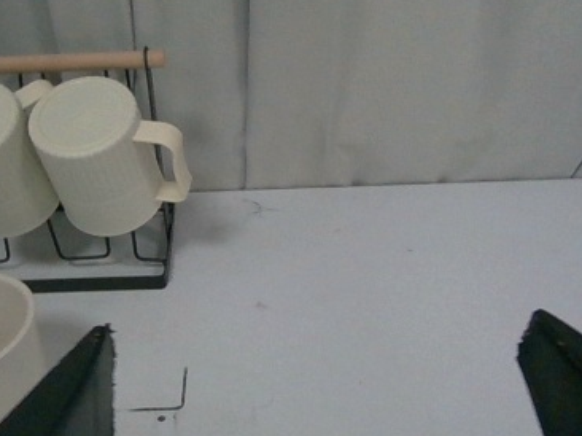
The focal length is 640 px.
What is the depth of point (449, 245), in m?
0.55
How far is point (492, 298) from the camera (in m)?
0.49
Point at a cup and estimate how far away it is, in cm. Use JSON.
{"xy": [91, 137], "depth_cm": 41.2}
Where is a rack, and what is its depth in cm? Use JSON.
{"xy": [137, 264], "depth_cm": 52.7}
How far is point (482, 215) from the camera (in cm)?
59.1
